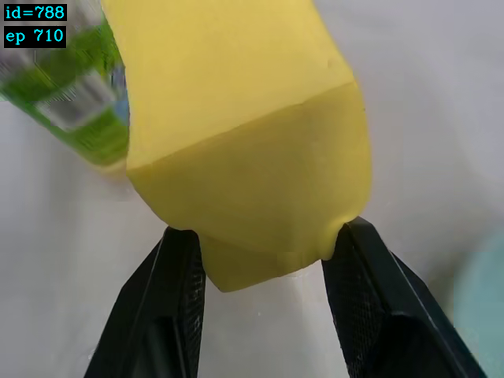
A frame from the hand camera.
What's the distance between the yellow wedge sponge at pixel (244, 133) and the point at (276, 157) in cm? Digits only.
0.8
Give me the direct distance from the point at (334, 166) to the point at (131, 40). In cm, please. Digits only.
5.6
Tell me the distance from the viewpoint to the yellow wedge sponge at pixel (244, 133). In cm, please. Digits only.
5.8
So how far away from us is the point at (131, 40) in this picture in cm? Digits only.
7.3
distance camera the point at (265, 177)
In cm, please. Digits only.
6.2
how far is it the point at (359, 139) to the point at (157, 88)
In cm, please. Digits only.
4.4
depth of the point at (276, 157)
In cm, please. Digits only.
6.0
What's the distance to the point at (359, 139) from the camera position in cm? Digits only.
6.4
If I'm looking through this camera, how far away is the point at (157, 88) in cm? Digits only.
6.6
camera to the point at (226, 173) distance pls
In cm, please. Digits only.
6.1
